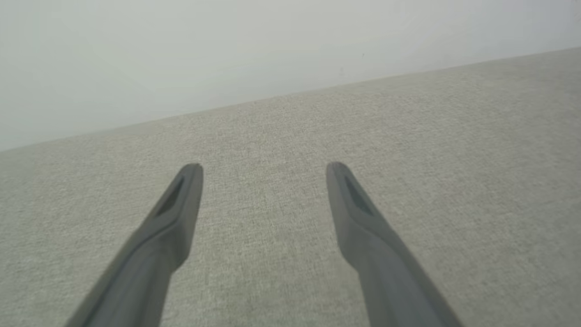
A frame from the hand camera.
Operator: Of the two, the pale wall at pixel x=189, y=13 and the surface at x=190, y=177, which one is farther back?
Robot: the pale wall at pixel x=189, y=13
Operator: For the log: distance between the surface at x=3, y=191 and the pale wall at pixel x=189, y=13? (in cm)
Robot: 33.4 centimetres
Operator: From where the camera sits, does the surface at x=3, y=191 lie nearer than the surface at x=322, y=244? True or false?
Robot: false
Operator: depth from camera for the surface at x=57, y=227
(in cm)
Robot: 20.5 centimetres
